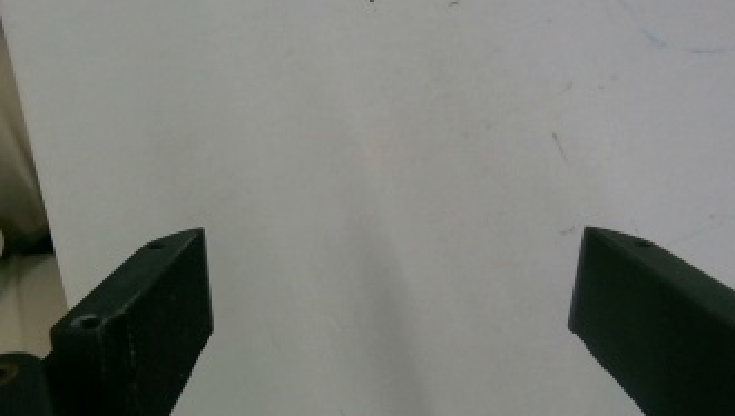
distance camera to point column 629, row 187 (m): 0.219
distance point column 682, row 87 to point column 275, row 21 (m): 0.197
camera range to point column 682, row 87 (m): 0.231
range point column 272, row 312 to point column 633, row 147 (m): 0.177
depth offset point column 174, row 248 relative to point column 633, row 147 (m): -0.136
